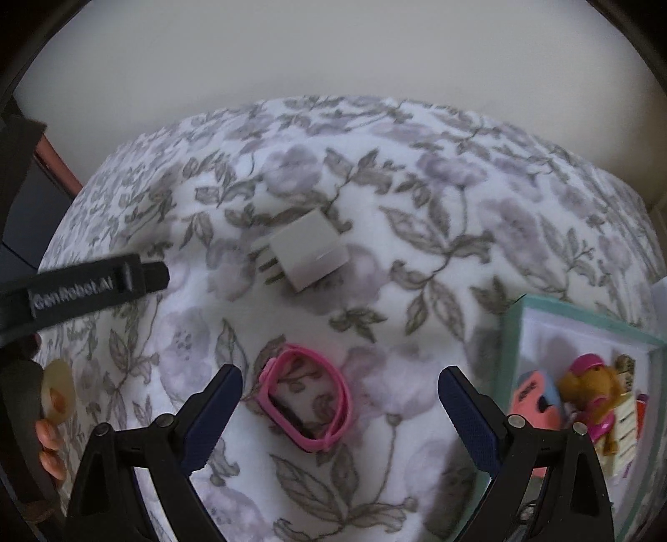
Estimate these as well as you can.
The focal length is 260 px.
Reading this photo right to left, which comes first, the white square plug adapter or the pink-and-blue plastic block at (536, 394)?
=> The pink-and-blue plastic block.
Suppose someone at the camera is told the white square plug adapter is rightward of the pink-and-blue plastic block at (536, 394). Were they told the truth?
=> No.
